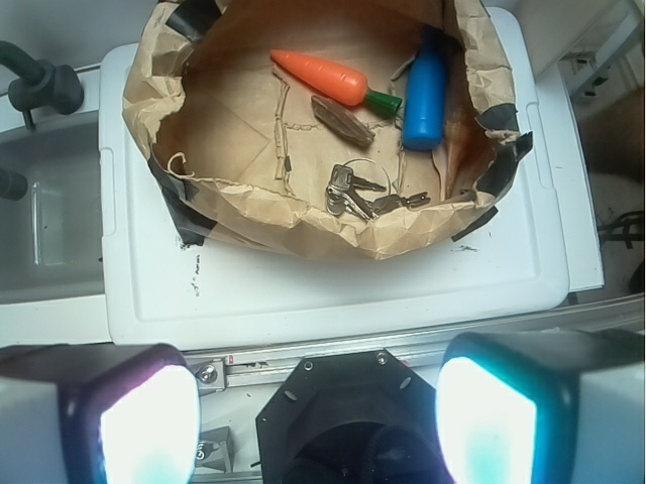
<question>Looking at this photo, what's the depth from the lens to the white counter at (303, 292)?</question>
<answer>about 12.1 in</answer>
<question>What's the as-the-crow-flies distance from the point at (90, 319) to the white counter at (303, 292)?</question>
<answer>about 8.5 in</answer>
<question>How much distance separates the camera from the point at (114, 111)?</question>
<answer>about 12.9 in</answer>
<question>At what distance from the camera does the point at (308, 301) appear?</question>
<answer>about 12.1 in</answer>
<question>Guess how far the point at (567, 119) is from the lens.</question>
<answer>about 12.5 in</answer>
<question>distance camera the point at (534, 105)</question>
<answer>about 12.6 in</answer>
